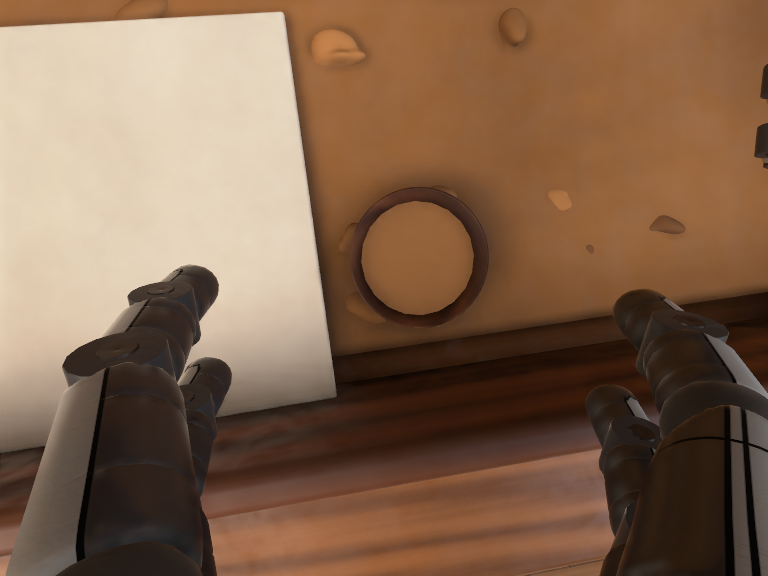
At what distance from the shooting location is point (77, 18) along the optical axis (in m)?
0.32

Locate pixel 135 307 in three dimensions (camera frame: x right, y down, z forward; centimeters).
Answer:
(-6.3, 0.5, 9.5)

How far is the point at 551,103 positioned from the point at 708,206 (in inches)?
7.41

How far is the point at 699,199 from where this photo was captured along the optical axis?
371 millimetres

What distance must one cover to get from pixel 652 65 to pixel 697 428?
1.430ft

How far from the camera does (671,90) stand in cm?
36.5

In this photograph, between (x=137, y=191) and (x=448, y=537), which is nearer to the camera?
(x=137, y=191)

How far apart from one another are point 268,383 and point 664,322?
0.967 feet

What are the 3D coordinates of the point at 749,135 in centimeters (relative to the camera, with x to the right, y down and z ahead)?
(36.2, -15.1, 37.4)

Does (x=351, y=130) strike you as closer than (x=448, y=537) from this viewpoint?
Yes

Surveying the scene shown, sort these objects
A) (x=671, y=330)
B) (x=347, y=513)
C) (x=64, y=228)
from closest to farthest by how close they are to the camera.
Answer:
(x=671, y=330) < (x=64, y=228) < (x=347, y=513)

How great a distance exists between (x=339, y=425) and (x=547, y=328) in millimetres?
246

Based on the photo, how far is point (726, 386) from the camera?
0.231ft

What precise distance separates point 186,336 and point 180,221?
0.859ft

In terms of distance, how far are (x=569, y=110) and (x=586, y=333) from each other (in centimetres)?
22.4

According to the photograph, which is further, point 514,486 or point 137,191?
point 514,486

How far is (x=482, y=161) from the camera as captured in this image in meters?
0.35

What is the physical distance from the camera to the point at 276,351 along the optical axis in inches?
12.82

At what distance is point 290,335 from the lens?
0.33 meters

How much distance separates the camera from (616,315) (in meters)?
0.12

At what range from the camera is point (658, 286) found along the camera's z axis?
0.37m

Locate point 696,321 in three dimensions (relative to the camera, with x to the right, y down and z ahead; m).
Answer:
(0.080, 0.009, 0.096)

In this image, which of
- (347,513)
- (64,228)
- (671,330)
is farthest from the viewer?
(347,513)
